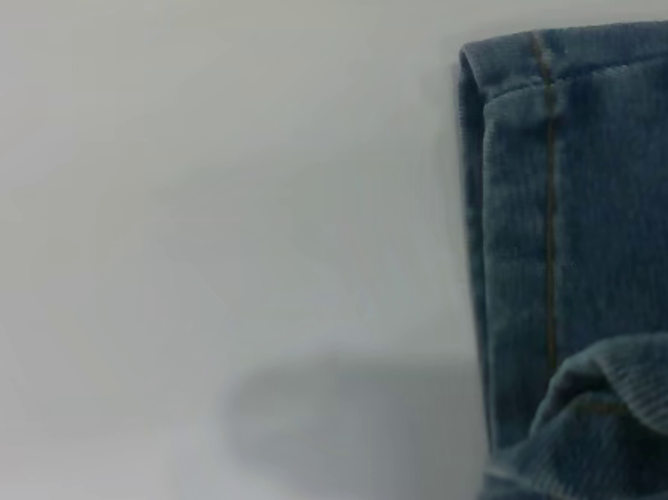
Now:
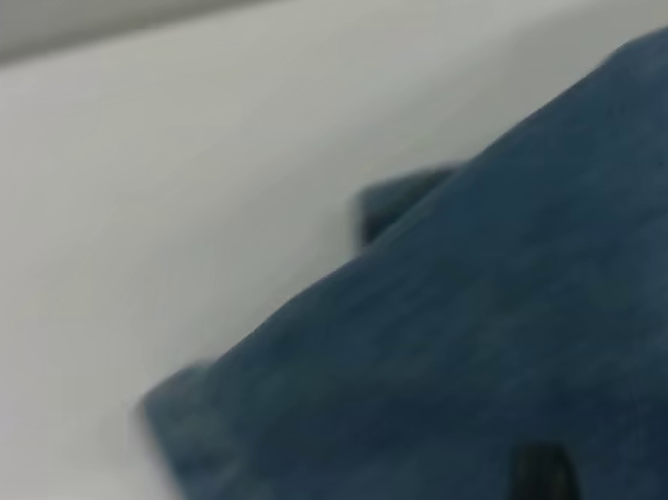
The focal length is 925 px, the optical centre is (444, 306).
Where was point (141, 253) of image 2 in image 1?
[225, 112]
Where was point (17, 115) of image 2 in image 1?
out of view
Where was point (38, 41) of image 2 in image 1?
out of view
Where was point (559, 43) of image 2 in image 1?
out of view
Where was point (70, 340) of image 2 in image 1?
[146, 196]
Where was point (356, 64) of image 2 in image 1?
out of view
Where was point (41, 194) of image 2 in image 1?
[122, 41]
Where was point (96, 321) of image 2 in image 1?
[174, 179]
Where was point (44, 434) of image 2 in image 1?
[116, 291]
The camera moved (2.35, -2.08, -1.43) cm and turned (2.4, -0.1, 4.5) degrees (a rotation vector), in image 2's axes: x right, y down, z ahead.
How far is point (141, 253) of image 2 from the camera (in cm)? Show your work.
In image 1: (225, 112)
Lens distortion: small
With the camera's turn undone = (225, 112) rotated by (-2.4, 0.1, -4.5) degrees = (215, 170)
Disparity in y = 170 − 253 = -83 px
Pixels from centre = 170 − 306 = -136 px
Depth = (focal length × move down − pixels from centre × move ahead) / disparity = (925 × (-2.08) − (-136) × (-1.43)) / (-83) = (-1924 − 194.48) / (-83) = -2118.48 / (-83) = 25.5 cm
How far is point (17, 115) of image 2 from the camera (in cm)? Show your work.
In image 1: out of view, so can't triangulate
Depth ≈ 26.3 cm
